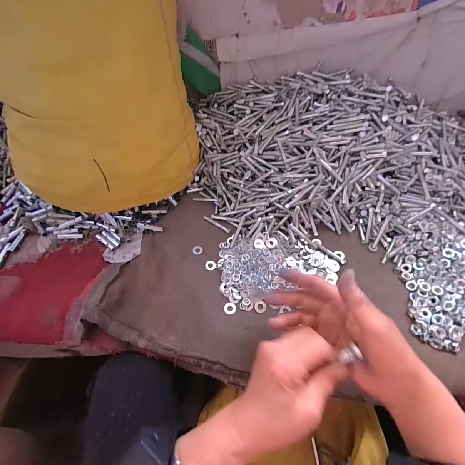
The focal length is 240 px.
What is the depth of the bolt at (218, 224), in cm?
41.5
